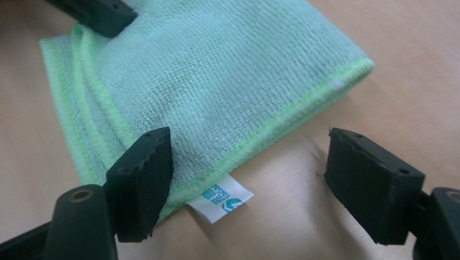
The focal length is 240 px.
Estimate the distance between the camera and the small white label at (220, 198). I need it in m. No need to be exact. Leave out the unit.
0.09
Is the small white label at (220, 198) more than 0.009 meters wide, edge to edge? Yes or no?
Yes.
